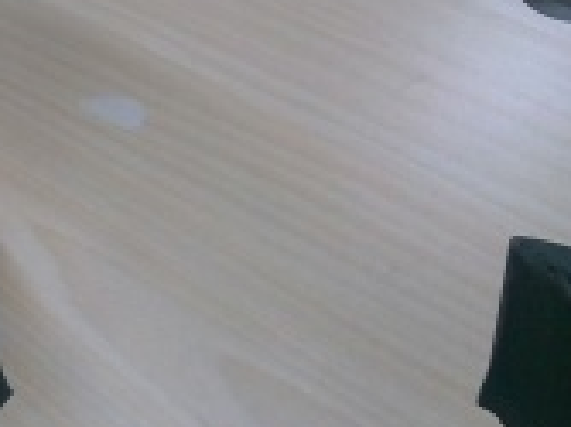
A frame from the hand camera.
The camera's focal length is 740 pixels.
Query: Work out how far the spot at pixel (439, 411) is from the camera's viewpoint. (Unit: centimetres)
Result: It's about 24 centimetres away.
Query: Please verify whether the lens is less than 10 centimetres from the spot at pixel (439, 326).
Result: no
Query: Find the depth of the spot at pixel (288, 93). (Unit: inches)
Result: Maybe 13 inches.
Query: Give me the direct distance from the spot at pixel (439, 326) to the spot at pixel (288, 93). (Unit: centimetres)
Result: About 12 centimetres, straight-line.
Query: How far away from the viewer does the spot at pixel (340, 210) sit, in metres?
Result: 0.28 metres, roughly.
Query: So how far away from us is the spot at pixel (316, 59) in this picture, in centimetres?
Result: 33 centimetres from the camera.
